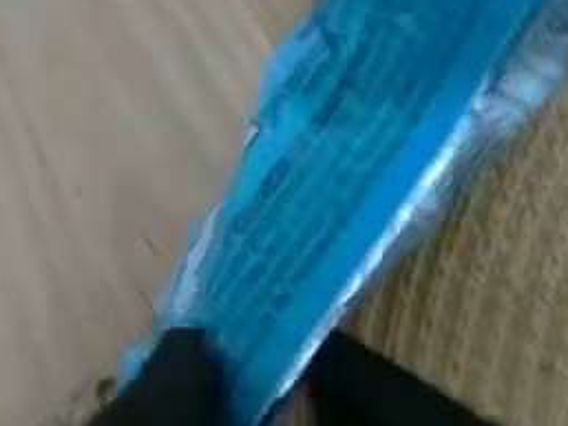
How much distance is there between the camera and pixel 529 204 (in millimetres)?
118

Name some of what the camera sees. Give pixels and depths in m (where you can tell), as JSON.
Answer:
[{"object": "wrapper", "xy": [242, 352], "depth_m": 0.097}, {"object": "bright blue granola bar", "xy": [409, 120]}]

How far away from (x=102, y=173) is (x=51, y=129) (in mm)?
13

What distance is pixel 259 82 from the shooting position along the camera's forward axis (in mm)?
124

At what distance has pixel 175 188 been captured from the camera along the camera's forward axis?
0.415ft

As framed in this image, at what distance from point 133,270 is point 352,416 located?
5.7 cm

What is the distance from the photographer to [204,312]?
4.02 inches

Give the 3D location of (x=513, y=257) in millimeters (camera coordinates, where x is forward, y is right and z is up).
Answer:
(118, 36, -7)

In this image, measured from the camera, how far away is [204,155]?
0.126 metres

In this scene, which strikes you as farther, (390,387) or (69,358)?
(69,358)

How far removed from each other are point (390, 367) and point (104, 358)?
0.195 feet

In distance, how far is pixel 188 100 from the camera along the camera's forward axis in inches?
5.00

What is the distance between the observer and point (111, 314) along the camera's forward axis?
127 millimetres

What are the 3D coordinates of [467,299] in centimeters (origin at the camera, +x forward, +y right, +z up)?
(11.9, 2.9, -1.4)

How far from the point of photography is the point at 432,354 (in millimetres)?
119

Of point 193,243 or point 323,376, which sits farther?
point 193,243

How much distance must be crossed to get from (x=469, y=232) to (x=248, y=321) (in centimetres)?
4.2

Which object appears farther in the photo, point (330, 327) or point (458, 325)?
point (458, 325)
